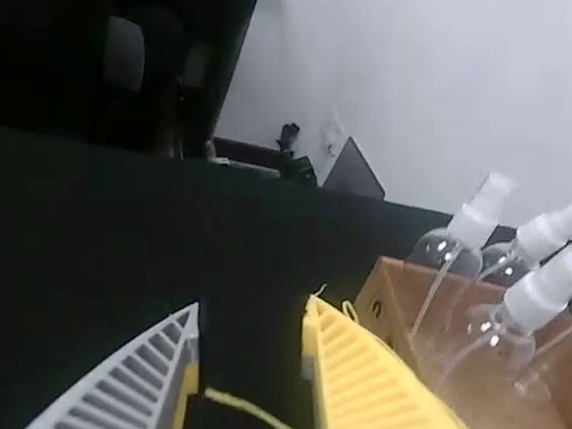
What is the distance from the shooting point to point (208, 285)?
1.182 ft

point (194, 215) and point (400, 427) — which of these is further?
point (194, 215)

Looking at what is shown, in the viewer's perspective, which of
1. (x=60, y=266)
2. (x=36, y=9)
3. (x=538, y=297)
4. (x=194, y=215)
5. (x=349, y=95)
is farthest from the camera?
(x=349, y=95)

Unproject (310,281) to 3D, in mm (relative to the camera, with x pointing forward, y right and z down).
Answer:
(405, 18, 50)

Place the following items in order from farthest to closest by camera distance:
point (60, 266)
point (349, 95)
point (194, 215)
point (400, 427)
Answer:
point (349, 95) → point (194, 215) → point (60, 266) → point (400, 427)

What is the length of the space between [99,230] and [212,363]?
0.402ft

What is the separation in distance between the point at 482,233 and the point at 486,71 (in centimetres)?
85.0

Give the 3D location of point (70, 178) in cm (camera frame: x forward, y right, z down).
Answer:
(39.4, -15.7, -2.6)

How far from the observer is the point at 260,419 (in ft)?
0.96

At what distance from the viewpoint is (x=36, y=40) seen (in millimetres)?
655

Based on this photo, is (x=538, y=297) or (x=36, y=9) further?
(x=36, y=9)

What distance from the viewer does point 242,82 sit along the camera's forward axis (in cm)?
182.8

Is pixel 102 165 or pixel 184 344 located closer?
pixel 184 344

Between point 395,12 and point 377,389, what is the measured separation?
142.6 cm

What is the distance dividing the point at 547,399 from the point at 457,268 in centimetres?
14.5

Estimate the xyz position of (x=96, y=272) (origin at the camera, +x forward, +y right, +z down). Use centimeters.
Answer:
(33.2, -11.6, 3.5)

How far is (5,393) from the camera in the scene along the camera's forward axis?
252 millimetres

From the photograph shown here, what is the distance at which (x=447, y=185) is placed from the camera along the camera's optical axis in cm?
114.5

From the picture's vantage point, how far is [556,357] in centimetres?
38.0

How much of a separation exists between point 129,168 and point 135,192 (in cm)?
3.1

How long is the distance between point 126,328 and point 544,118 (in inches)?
32.68

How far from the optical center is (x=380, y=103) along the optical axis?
56.42 inches

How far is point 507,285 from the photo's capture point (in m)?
0.34
